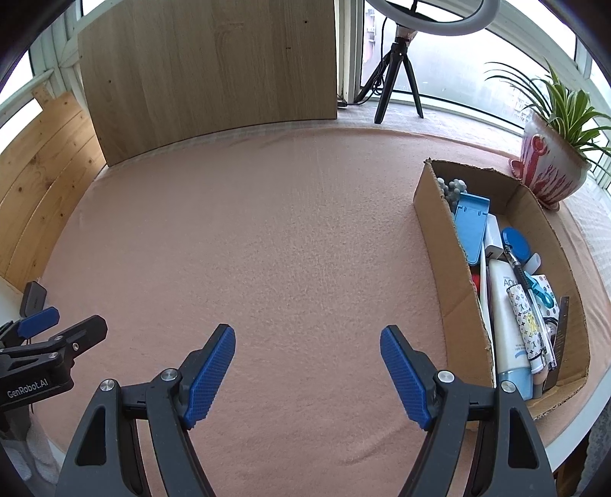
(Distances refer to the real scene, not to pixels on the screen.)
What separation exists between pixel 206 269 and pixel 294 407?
6.17 inches

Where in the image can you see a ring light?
(397, 64)

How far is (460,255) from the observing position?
0.152 m

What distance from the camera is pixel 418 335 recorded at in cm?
18.3

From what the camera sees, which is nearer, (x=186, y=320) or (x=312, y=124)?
(x=186, y=320)

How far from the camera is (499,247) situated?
175mm

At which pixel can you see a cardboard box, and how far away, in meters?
(438,267), 0.197 meters

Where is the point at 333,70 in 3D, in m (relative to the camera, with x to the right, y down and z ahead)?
(0.048, -0.350, 0.314)

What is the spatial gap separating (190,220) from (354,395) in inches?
10.31

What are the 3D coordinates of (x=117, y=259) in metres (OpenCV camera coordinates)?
(-0.254, -0.008, 0.240)

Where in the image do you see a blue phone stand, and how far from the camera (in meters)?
[474, 226], 0.192 meters

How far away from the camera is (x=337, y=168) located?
30.0 cm

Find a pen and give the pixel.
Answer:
[525, 283]

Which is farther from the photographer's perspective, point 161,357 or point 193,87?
point 193,87

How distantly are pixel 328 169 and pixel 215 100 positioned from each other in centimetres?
27.7

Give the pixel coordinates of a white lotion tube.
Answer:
(508,321)

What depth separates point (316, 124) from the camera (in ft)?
1.248

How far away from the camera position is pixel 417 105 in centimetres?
39.3

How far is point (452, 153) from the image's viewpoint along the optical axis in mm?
330

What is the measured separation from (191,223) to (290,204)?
0.403 feet

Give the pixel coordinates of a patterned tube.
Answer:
(528, 325)

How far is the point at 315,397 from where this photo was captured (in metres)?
0.162
